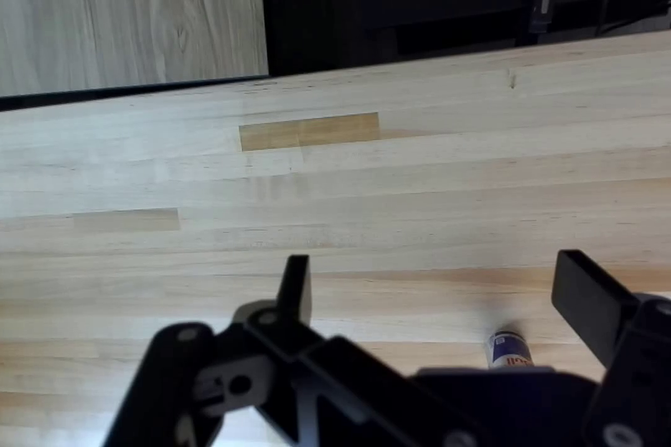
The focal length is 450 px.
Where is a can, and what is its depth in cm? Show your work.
Location: (507, 348)
Endpoints: (487, 348), (528, 346)
Apparent span = √((528 - 487)² + (348 - 346)²) = 41 px
True span ≈ 4.8 cm
Depth = focal length × true span / apparent span = 450 × 4.8 / 41 = 52.7 cm
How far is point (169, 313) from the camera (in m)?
0.694
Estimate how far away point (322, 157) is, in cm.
59.4
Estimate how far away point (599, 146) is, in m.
0.520
